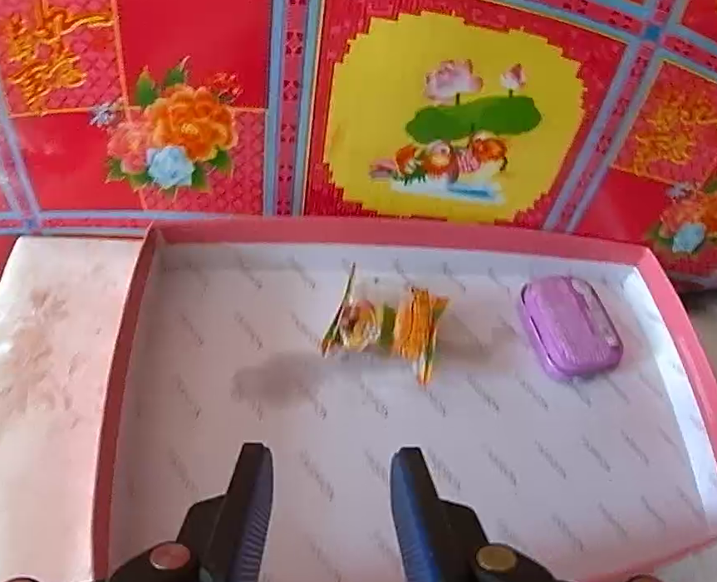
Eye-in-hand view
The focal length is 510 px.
Question: How far away from the viewer does the pink-rimmed box located at 706,411 sit?
Answer: 213 mm

Question: I need to know which of the point at 65,106 and the purple flat case located at 569,328 is farther from the camera.
Answer: the purple flat case located at 569,328

Question: Kindly provide the distance between the purple flat case located at 569,328 and the yellow-orange snack packet located at 386,328.
Answer: 95 mm

Question: Tell me how far into the scene the point at 144,484 sits, measured from the camera.
Answer: 174 mm

Question: depth from camera for the point at 294,136
Answer: 217 mm

